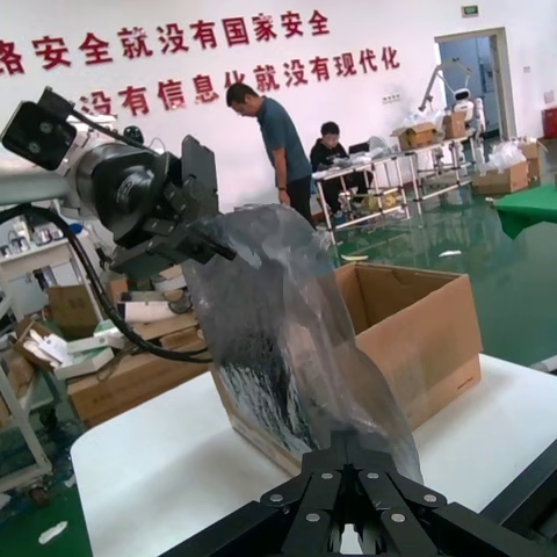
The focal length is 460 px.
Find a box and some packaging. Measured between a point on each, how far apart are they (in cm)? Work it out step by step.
Box: at (496, 182), depth ≈ 466.1 cm
Packaging: at (418, 136), depth ≈ 474.7 cm
Offset across the image ≈ 92.9 cm
Depth offset = 474.7 − 466.1 = 8.6 cm
Total distance = √(offset across the image² + depth offset²) = √(92.9² + 8.6²) = 93.3 cm
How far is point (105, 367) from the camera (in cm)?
190.7
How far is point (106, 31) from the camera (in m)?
4.35
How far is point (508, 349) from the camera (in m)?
2.03
